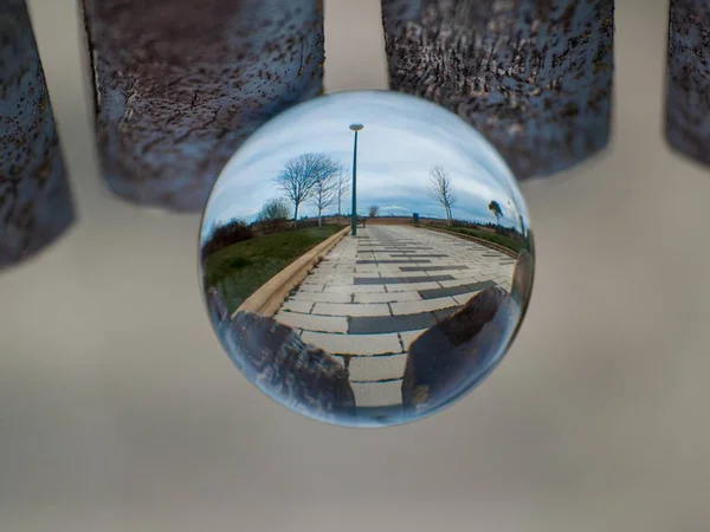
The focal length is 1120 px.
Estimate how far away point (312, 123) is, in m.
0.268
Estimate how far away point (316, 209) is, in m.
0.259
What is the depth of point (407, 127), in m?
0.270
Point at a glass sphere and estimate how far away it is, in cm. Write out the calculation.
Pixel: (366, 259)
Endpoints: (354, 425), (378, 91)
Span in pixels = √((378 − 354)² + (425 − 91)²) = 335 px
True span ≈ 8.0 cm
Distance from the camera = focal length × true span ÷ span in pixels = 1120 × 8.0 ÷ 335 = 26.7 cm
